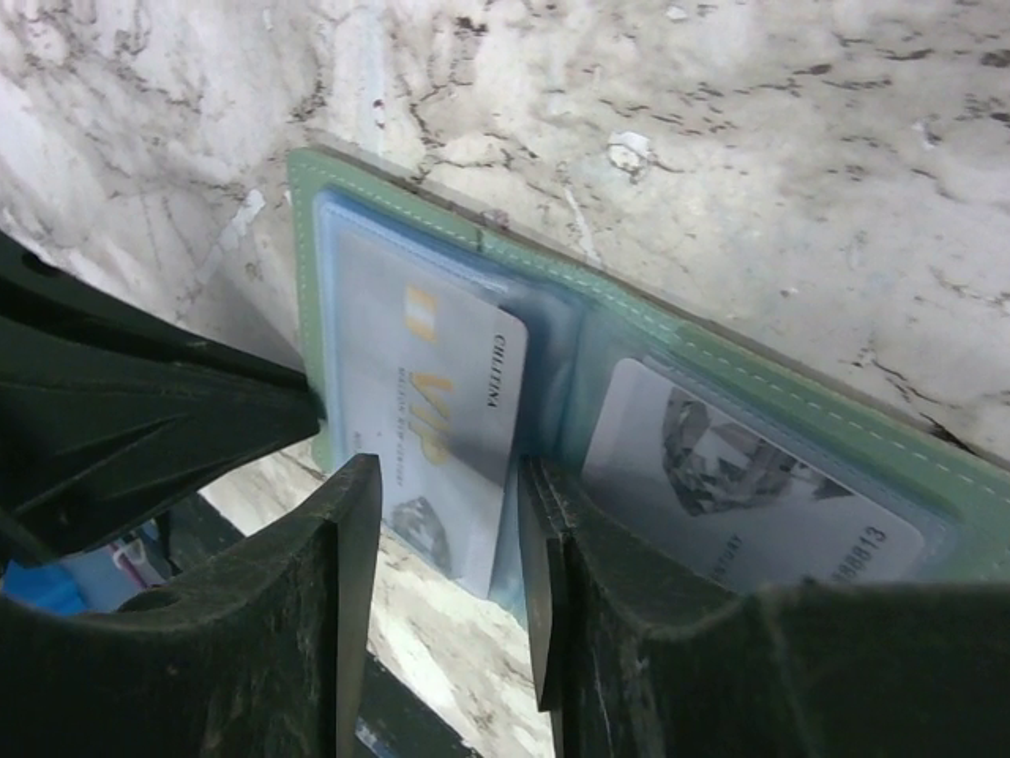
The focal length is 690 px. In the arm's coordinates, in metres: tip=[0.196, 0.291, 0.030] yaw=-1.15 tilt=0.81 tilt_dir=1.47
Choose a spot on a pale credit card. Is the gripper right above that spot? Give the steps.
Pale credit card: pixel (750, 517)
Where the gripper would land: (470, 456)
Gap right in the picture ≈ 0.060 m
Gap up in the picture ≈ 0.012 m (measured parallel to the ground, though from here the point appears below the landing spot)
Picture right, in the arm's axes = (cos(yaw), sin(yaw)) = (cos(-1.15), sin(-1.15)) = (0.408, -0.913)
Picture up, in the arm's axes = (-sin(yaw), cos(yaw)) = (0.913, 0.408)
Move = gap right × picture right + gap up × picture up = 0.060 × (0.408, -0.913) + 0.012 × (0.913, 0.408) = (0.035, -0.050) m
New position = tip + move = (0.196, 0.291) + (0.035, -0.050) = (0.231, 0.241) m
Length of the move = √(0.035² + (-0.050)²) = 0.061 m
Lined up (within 0.02 m)? 0.061 ≥ 0.02, so no
